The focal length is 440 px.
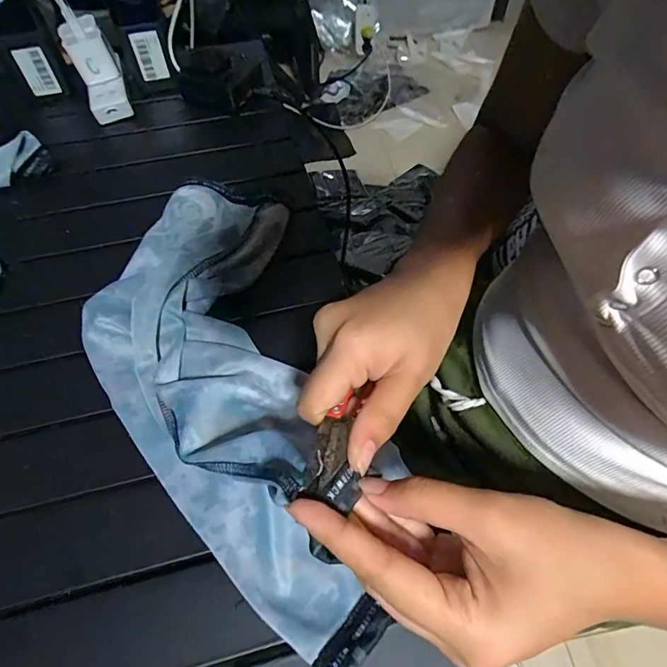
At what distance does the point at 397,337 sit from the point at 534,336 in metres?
0.15

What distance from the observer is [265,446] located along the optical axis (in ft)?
0.79

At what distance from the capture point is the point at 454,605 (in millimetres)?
151

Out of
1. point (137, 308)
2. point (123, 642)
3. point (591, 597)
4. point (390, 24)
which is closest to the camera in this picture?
point (591, 597)

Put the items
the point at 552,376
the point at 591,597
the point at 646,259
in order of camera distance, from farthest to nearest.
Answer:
the point at 552,376, the point at 646,259, the point at 591,597

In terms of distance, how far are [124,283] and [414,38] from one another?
1.47m

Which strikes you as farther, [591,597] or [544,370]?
[544,370]

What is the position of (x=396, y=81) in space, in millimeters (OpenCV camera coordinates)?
(183, -732, 1299)

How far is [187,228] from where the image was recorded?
41.1 centimetres

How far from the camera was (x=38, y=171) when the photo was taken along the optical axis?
1.479ft

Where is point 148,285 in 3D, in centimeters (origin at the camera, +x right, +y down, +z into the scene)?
(-15.2, -3.9, 36.1)

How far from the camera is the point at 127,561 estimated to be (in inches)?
10.83

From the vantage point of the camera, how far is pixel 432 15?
4.751 ft

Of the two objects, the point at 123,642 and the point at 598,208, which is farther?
the point at 123,642

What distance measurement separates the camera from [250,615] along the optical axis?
257 millimetres

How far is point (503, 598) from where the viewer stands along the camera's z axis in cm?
15.3

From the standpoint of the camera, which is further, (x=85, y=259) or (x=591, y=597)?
(x=85, y=259)

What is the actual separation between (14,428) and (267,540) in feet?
0.68

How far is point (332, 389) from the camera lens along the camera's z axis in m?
0.21

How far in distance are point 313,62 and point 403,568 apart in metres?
1.56

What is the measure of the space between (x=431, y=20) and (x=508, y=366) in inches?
60.93

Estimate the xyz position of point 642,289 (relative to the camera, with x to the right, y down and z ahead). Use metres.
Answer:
(0.139, -0.019, 0.199)

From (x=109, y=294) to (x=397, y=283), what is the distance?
9.96 inches
